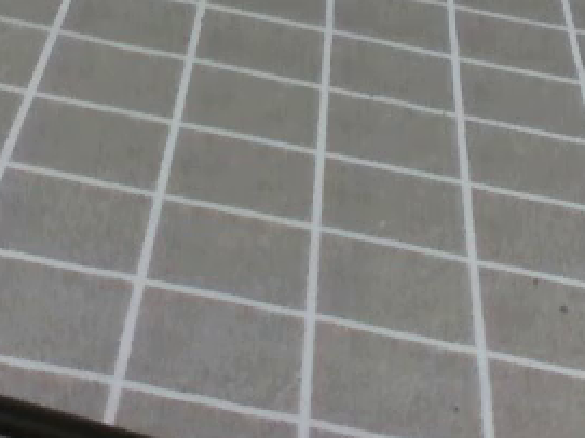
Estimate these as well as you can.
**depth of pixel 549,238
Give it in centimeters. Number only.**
49.6

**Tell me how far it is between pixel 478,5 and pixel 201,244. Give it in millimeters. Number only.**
238

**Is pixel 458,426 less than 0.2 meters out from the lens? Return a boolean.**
False

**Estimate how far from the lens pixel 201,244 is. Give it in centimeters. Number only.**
44.3

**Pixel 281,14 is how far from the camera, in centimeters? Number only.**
57.0

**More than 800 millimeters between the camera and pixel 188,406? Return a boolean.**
False

